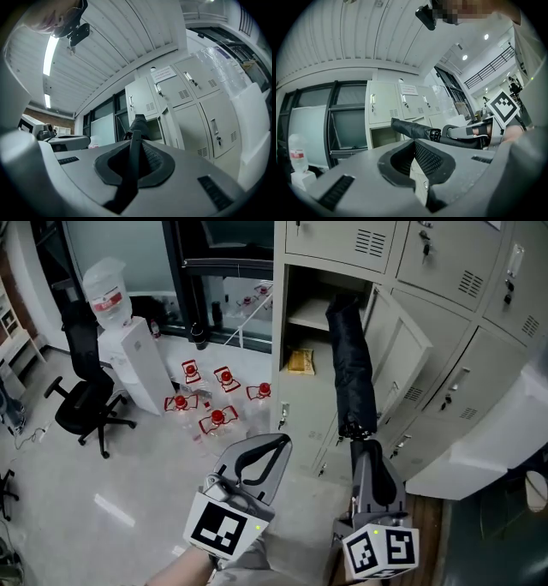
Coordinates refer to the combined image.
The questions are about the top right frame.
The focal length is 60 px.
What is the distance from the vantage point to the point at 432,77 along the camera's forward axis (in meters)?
2.107

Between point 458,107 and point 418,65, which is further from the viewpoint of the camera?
point 458,107

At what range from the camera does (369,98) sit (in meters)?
0.500

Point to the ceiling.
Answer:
(361, 34)

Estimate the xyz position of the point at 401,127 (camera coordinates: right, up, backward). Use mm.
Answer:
(-49, -85, -274)

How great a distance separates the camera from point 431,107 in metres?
0.794

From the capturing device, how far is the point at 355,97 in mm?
1134

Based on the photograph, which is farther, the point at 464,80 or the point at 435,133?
the point at 464,80

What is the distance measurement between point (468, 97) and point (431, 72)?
13.470ft

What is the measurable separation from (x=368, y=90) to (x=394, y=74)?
41.07 inches

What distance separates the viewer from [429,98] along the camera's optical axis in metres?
0.842

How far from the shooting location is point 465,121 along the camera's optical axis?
39.01 inches

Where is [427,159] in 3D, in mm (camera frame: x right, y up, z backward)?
(20, -70, -73)

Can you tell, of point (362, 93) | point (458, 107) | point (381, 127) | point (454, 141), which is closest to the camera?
point (454, 141)

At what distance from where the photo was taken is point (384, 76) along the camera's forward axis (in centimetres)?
120.9

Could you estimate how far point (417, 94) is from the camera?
30.10 inches

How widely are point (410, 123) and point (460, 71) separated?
23.501 feet

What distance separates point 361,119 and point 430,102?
1224 mm
